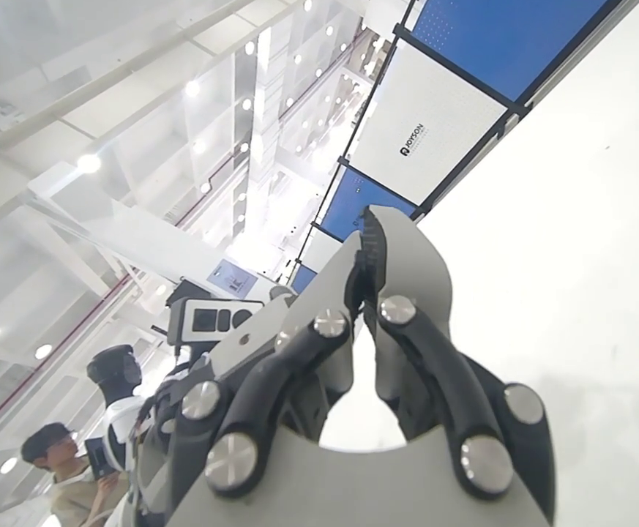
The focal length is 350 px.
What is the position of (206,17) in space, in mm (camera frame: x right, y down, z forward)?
(-2196, -5014, 6663)

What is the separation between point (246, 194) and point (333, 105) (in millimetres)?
3326

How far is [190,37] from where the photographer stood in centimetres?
654.7

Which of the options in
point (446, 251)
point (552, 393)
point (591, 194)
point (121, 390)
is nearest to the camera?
point (552, 393)

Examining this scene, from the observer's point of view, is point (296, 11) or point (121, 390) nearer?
point (121, 390)

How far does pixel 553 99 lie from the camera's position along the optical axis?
366mm

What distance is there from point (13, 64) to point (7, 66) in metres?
0.082

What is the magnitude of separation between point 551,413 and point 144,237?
22.199 feet

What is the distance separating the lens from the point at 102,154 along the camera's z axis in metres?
6.516

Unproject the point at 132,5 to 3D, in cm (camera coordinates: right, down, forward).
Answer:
(-330.5, -470.0, 615.3)

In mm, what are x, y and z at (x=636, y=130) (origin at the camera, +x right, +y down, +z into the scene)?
(241, -101, 206)

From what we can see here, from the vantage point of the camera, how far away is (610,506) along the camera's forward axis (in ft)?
0.417

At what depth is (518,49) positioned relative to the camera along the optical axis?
6.065 feet

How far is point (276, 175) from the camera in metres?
8.859

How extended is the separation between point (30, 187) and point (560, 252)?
6.985 metres

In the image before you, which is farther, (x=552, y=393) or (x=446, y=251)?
(x=446, y=251)

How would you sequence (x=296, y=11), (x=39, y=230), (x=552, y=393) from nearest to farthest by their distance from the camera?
(x=552, y=393) < (x=39, y=230) < (x=296, y=11)

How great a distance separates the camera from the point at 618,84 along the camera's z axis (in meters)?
0.252

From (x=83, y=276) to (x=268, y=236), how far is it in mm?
3996

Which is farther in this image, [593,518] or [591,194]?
[591,194]

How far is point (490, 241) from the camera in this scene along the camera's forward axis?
1.141 ft

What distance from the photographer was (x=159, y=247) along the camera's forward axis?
20.234 feet

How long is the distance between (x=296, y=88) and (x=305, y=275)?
225.91 inches
